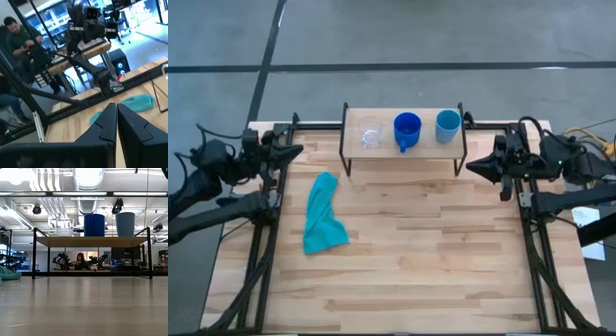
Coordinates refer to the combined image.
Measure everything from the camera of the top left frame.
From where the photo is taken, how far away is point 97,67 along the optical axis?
0.76 metres

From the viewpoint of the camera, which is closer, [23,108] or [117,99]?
[117,99]

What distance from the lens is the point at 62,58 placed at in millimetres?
1967

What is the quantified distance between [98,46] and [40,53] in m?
0.80

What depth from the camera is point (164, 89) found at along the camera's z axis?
0.42 metres

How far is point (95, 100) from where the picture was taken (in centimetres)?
78.7

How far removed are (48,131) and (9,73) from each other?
1.069 feet

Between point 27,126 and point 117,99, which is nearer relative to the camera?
point 117,99

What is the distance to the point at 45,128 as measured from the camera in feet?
2.68

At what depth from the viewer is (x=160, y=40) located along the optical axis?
3.36 m

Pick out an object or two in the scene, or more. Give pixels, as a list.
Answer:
- table [92,55]

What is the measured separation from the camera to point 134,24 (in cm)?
424.0

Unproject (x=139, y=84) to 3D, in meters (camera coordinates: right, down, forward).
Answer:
(0.287, 0.001, 0.753)

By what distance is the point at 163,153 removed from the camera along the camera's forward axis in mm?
42

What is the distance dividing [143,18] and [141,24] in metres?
0.15

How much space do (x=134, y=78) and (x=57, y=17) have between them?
387.8 centimetres

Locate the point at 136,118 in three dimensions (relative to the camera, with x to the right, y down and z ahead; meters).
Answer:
(0.028, 0.018, 0.077)

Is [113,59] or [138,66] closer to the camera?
[113,59]
